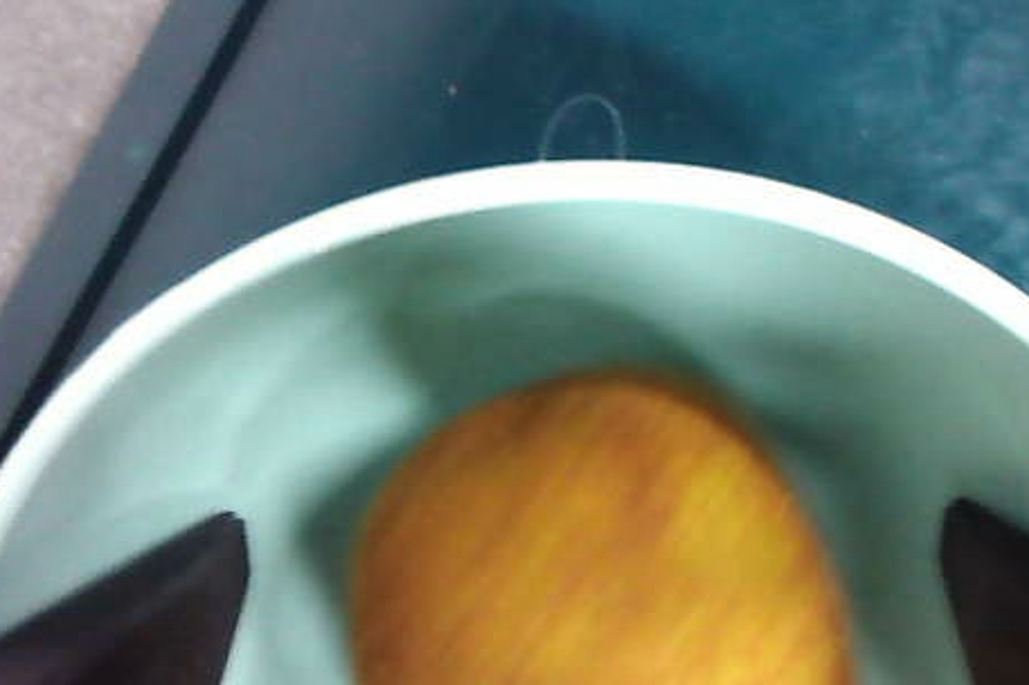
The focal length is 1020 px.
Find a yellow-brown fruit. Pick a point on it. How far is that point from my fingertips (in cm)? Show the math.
Where the fingertips would meet: pixel (608, 535), depth ≈ 12.3 cm
Yellow-brown fruit: pixel (606, 614), depth ≈ 10.7 cm
Ahead = object depth − fingertip depth = 10.7 − 12.3 = -1.6 cm
Right of the fingertips ≈ 0.0 cm
Down from the fingertips ≈ 0.4 cm
Straight-line distance = √(ahead² + right² + down²) = √((-1.6)² + 0.0² + 0.4²) = 1.6 cm
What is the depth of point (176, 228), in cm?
15.9
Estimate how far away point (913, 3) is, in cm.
15.5
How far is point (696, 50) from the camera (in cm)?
15.6
